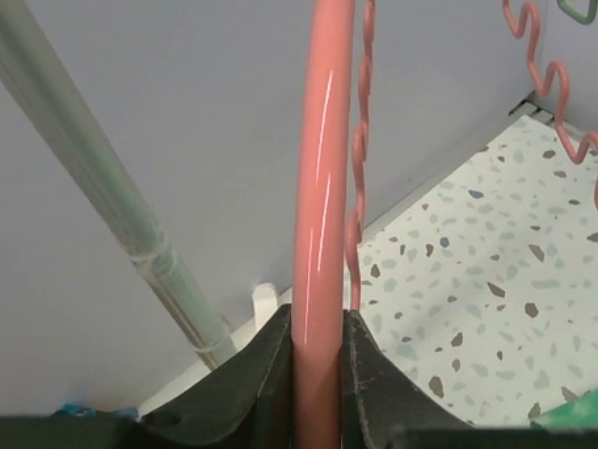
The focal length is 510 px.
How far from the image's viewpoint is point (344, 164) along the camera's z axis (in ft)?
0.42

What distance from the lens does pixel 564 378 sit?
19.72 inches

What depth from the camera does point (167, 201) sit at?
0.48 m

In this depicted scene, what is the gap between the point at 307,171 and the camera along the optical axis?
0.418 feet

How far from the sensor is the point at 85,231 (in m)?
0.45

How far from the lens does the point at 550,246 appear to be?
0.60 meters

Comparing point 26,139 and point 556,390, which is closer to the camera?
point 26,139

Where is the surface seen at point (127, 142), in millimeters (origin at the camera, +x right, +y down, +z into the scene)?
(-137, -66, 428)

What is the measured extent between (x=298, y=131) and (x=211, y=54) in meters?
0.13

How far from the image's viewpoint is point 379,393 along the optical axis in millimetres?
87

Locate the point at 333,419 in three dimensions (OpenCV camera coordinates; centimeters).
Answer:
(0.7, 4.1, 10.6)

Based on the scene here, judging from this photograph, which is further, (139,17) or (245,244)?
(245,244)

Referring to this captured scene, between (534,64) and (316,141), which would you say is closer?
(316,141)

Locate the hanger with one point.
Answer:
[323, 179]

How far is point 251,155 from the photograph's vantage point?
51.1cm

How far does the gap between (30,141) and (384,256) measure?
1.357 feet

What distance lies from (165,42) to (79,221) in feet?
0.53

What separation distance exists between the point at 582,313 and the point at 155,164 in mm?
471
